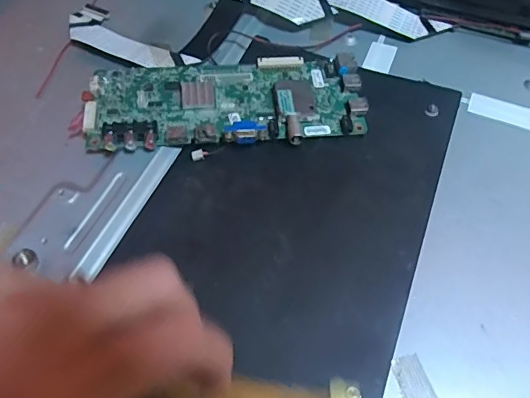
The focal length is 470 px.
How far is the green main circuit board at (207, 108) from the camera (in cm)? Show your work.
Endpoints: (83, 114), (367, 99)
Physical size ≈ 22.0 cm
Apparent size = √((367 − 83)² + (114 − 99)²) = 284 px
Distance = focal length × physical size ÷ apparent size = 470 × 22.0 ÷ 284 = 36.4 cm
